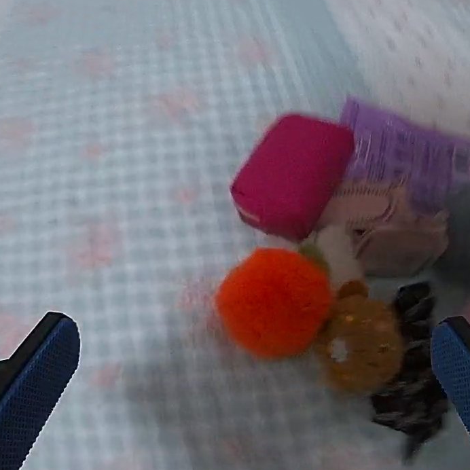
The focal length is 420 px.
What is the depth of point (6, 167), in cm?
39.5
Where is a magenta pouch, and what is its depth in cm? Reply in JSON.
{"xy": [291, 174], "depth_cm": 35.9}
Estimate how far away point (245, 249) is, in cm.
36.5
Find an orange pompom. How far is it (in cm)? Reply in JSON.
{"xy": [273, 303], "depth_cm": 27.5}
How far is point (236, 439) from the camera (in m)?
0.283
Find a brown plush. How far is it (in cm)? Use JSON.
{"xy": [359, 343], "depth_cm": 27.3}
